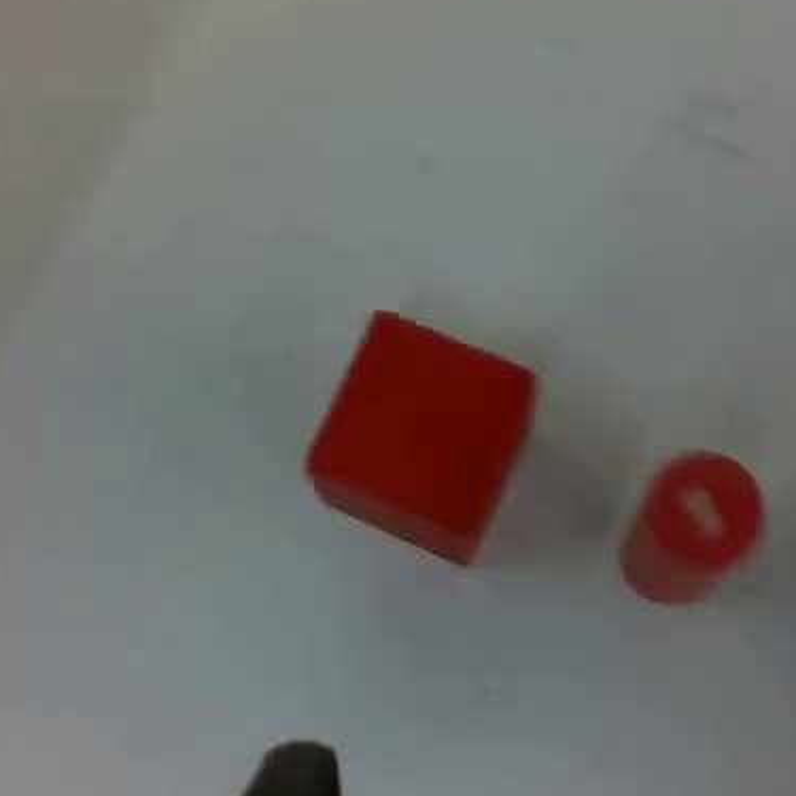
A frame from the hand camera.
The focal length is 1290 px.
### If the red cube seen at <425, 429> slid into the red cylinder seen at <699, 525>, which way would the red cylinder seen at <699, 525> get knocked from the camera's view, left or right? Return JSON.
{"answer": "right"}

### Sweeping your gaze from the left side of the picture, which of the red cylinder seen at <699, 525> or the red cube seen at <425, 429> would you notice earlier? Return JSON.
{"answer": "the red cube"}

